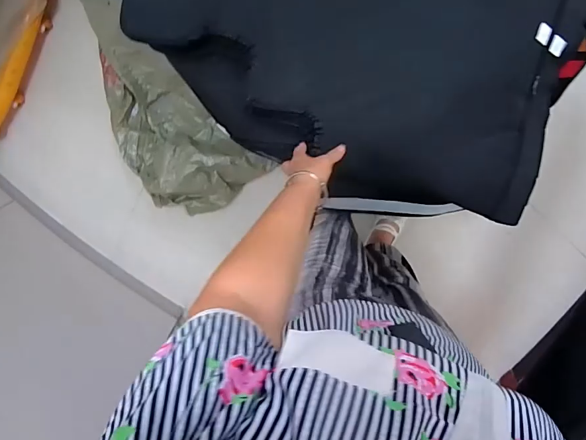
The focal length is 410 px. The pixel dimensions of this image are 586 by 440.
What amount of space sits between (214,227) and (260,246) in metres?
0.881

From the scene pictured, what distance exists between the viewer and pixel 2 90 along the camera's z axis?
1.117 metres

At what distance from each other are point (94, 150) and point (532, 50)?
128.8 centimetres

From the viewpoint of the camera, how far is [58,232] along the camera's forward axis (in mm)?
1428

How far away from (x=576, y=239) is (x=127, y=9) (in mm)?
1627

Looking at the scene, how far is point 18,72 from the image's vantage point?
1.108m

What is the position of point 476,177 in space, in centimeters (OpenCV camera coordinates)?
(32.0, -7.4, 65.8)

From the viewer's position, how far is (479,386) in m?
0.284

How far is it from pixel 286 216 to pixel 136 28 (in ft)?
1.416

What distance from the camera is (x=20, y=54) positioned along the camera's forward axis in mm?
1068

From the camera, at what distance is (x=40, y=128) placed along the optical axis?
1302 millimetres

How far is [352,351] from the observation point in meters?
0.270

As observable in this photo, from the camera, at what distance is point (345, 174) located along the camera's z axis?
66.0 centimetres

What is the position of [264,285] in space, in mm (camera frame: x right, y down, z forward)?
(-28, 64, 399)

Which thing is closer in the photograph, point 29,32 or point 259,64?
point 259,64

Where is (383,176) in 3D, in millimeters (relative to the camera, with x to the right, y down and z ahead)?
(147, -71, 650)

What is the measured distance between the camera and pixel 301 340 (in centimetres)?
27.6

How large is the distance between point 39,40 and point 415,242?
58.90 inches

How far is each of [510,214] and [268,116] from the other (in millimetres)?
513
